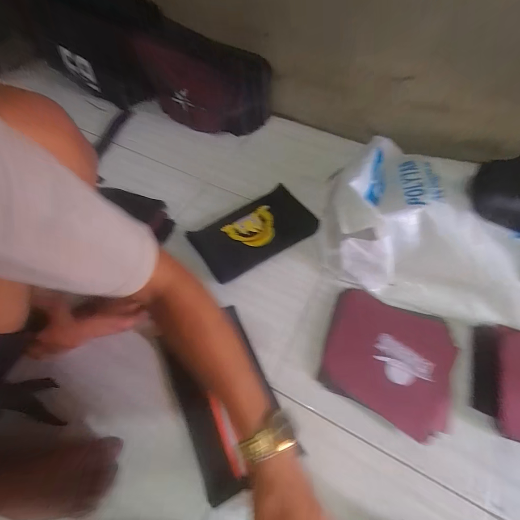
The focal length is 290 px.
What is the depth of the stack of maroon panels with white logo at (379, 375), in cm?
57.4
